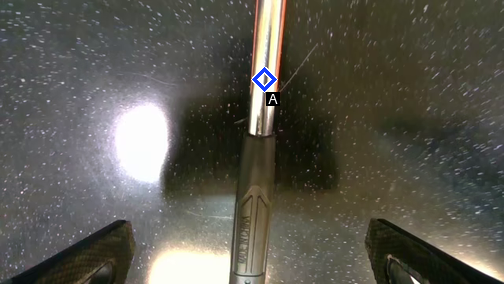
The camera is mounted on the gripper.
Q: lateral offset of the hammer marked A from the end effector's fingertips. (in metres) 0.004 metres right
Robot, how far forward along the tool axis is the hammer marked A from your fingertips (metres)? 0.025 metres
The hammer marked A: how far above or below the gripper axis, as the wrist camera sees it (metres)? 0.049 metres up
